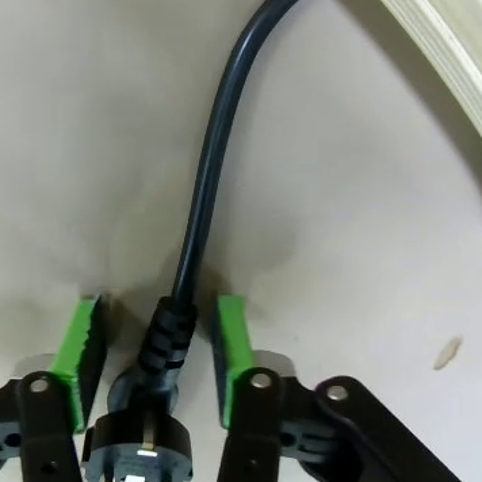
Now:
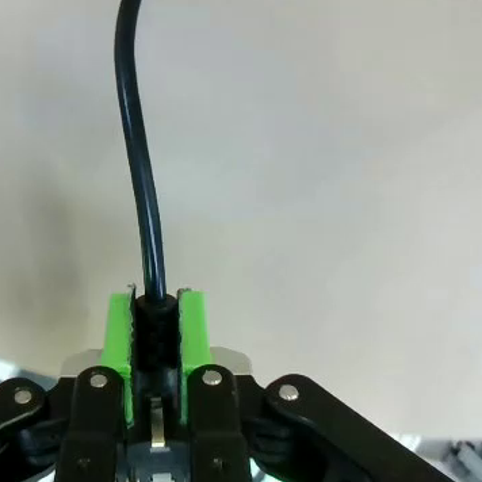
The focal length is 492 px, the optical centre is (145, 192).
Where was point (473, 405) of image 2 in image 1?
out of view
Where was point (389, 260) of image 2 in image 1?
out of view
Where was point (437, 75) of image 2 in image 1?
out of view
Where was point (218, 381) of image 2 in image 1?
on the gripper
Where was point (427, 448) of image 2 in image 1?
out of view
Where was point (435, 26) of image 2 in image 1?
out of view
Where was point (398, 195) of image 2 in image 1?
out of view
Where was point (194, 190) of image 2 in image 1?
out of view
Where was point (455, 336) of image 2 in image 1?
out of view
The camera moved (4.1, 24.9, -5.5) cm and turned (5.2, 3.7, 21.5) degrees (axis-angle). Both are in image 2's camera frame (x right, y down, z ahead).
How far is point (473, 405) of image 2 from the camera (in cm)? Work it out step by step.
Same point in image 1: out of view, so can't triangulate
Depth by eye ~ 34.7 cm
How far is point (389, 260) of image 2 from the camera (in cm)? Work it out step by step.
Same point in image 1: out of view, so can't triangulate
Depth by eye ~ 29.3 cm
